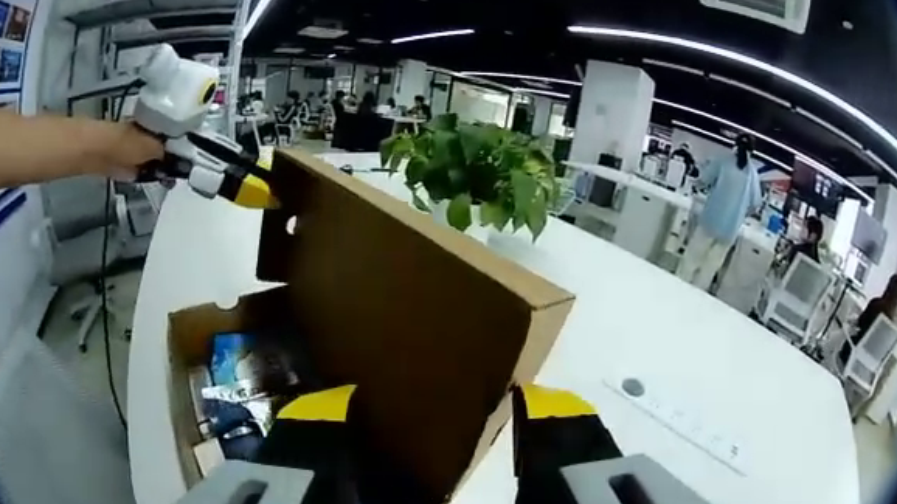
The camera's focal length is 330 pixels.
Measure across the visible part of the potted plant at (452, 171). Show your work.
Real span: about 36.9 cm
Edge pixels: (380, 153), (556, 197)
Apparent span = sqrt((556 - 380)^2 + (197 - 153)^2) = 181 px
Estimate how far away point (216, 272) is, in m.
0.507
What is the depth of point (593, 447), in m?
0.061
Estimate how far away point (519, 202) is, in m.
0.571
